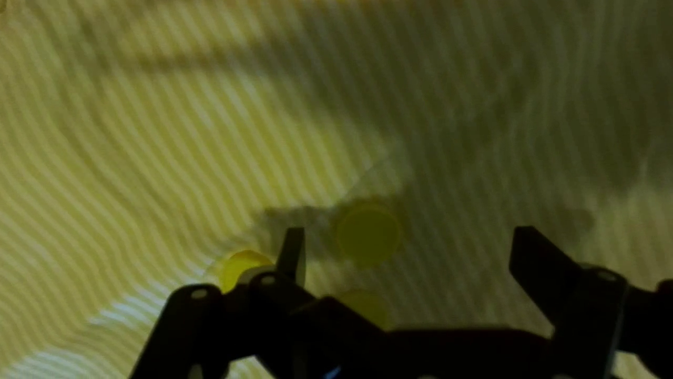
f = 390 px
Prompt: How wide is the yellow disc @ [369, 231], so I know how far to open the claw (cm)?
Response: 3.1 cm

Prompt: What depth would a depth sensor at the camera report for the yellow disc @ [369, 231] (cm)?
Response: 18.7 cm

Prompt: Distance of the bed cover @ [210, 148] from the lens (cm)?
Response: 17.8 cm

